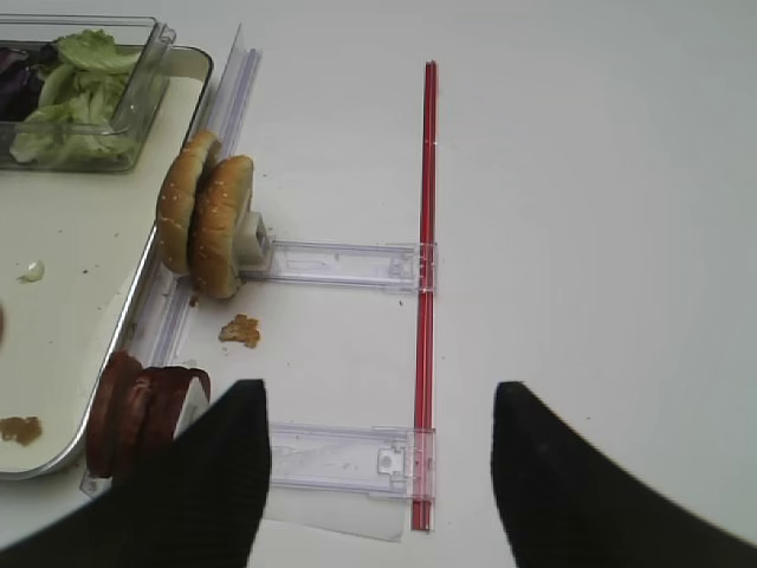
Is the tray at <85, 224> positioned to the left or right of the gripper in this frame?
left
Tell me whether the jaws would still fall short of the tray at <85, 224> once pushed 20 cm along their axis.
yes
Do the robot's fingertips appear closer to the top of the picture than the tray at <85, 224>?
no
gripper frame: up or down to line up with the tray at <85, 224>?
down
